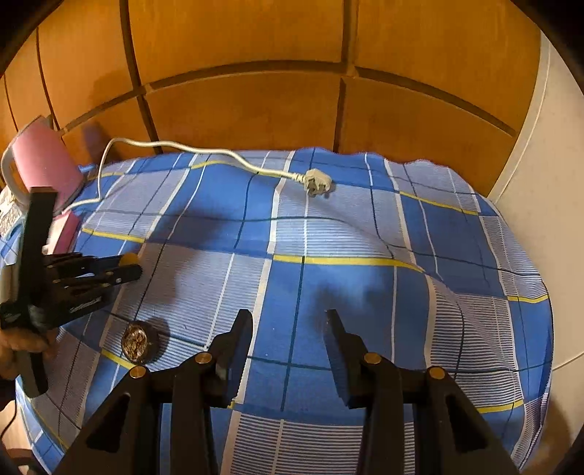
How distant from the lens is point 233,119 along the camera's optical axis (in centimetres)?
34.6

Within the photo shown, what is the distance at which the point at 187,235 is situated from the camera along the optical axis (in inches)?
10.44

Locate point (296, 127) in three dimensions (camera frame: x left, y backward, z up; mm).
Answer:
(-18, -349, 224)

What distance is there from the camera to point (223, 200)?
294 mm

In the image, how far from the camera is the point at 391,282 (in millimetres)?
203

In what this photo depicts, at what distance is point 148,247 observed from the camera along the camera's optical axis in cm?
25.6

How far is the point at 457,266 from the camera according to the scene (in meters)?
0.231

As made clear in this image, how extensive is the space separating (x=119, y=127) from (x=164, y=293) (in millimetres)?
436

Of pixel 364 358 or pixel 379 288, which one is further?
pixel 379 288

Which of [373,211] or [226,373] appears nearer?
[226,373]

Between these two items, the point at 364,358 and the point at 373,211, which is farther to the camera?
the point at 373,211

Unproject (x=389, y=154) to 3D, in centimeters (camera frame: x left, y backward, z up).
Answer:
(-19.1, -35.8, 18.8)

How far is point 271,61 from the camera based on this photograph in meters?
0.255

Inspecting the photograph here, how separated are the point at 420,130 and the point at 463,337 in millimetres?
341

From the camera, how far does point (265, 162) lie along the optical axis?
0.349 meters

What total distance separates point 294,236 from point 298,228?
0.010m

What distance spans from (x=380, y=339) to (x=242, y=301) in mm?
140

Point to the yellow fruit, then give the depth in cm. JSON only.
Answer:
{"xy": [127, 259], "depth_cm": 22.2}

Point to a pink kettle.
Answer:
(44,160)
